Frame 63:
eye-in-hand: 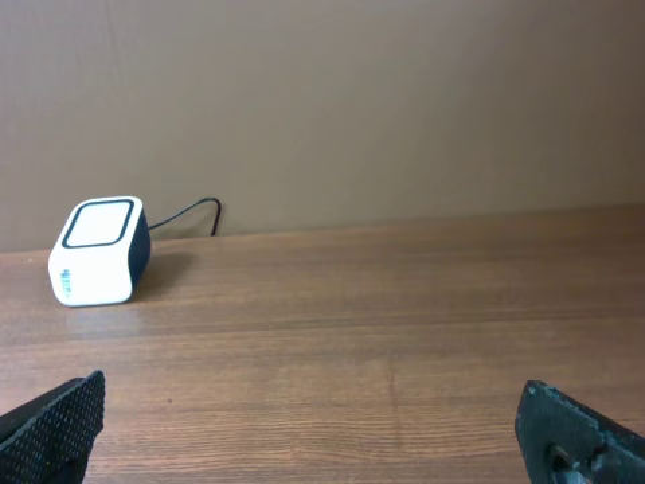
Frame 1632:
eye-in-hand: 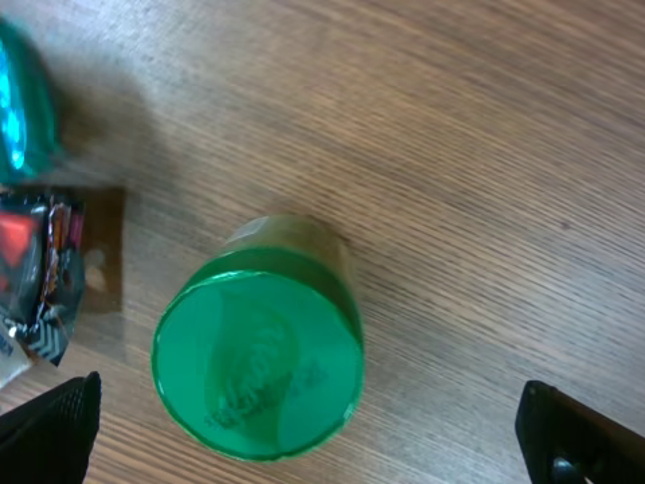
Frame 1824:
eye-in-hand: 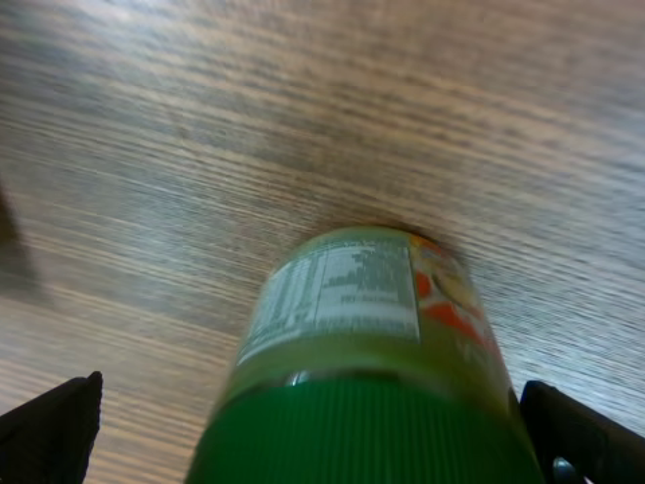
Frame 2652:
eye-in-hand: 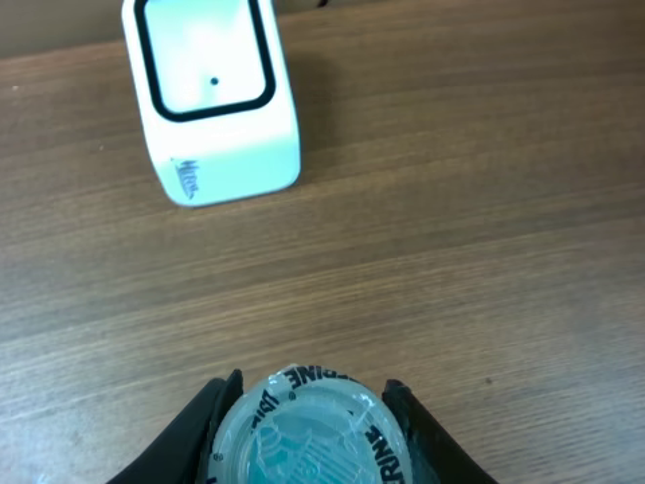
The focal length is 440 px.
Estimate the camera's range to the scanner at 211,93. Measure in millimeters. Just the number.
254
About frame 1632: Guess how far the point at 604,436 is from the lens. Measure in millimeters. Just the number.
70
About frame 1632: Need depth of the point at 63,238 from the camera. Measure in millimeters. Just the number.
197
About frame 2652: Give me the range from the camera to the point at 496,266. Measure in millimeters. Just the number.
296
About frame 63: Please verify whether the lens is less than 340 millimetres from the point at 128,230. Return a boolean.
False
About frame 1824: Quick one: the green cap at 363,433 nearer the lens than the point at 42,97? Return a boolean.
True
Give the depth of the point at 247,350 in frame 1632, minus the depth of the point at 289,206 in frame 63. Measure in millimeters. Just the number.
-497
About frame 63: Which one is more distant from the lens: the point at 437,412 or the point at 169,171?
point at 169,171
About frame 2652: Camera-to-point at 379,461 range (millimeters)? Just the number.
76
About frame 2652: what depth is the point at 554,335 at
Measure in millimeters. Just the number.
280
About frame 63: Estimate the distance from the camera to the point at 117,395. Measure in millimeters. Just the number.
354
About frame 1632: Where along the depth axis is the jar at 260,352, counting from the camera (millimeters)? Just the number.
130
